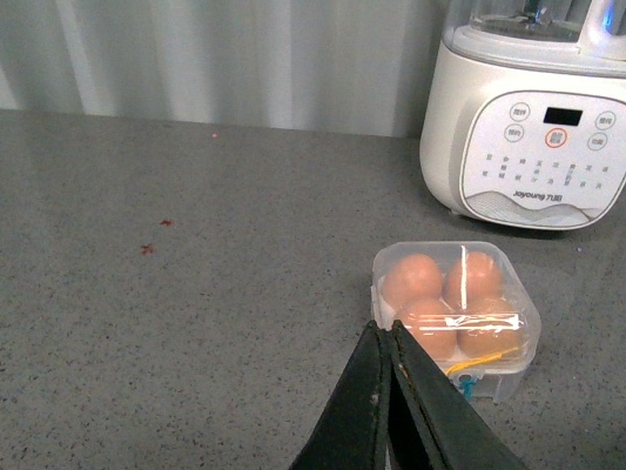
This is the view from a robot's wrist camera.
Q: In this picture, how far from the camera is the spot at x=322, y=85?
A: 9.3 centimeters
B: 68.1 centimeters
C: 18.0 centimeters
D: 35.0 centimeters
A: B
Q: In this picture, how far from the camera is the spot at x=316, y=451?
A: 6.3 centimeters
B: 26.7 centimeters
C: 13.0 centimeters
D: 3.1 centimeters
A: A
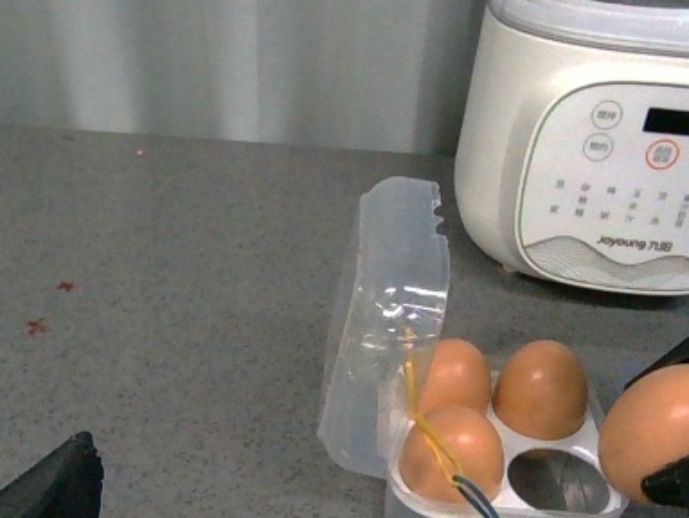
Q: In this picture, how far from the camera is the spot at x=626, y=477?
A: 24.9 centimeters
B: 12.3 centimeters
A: A
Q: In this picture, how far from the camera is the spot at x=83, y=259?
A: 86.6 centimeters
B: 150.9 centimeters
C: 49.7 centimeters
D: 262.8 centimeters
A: C
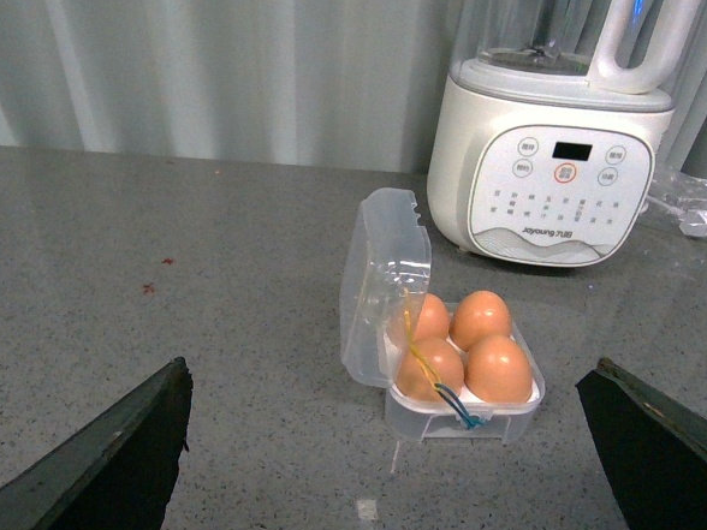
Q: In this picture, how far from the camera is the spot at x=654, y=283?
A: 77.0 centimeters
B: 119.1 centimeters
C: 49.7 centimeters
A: C
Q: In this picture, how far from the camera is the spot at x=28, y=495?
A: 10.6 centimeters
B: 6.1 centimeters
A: B
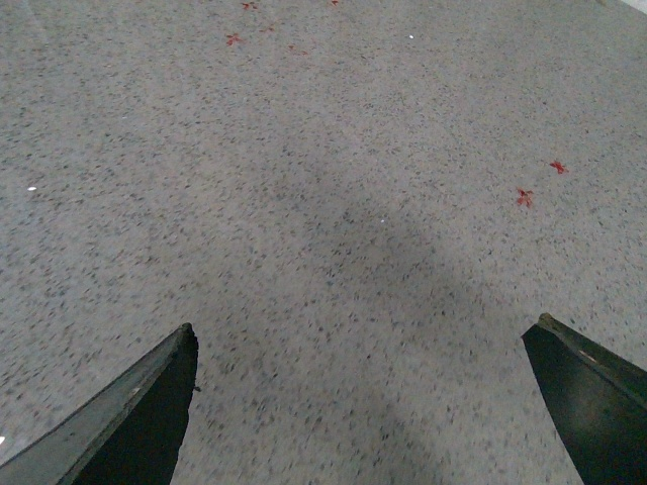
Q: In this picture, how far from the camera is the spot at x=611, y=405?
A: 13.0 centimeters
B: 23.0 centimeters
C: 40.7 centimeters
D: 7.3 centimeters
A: D
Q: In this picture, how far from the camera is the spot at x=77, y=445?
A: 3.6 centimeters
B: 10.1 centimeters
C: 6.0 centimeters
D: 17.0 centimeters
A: C
